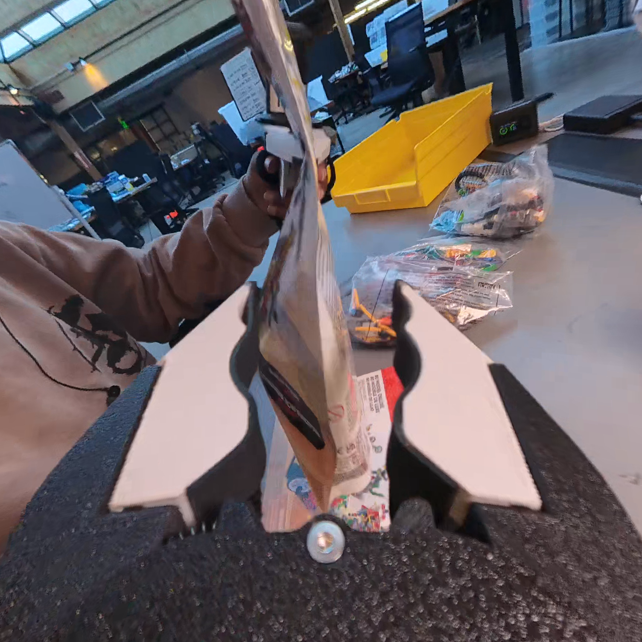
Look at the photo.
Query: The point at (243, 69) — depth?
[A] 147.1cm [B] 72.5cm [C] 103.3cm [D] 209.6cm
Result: [D]
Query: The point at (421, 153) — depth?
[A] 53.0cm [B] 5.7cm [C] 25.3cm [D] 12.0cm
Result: [A]
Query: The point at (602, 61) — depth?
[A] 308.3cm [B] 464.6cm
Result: [A]
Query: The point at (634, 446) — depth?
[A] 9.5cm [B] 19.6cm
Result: [B]
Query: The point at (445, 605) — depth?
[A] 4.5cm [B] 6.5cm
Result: [A]
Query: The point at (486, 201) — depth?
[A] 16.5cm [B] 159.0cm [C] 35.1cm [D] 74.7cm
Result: [C]
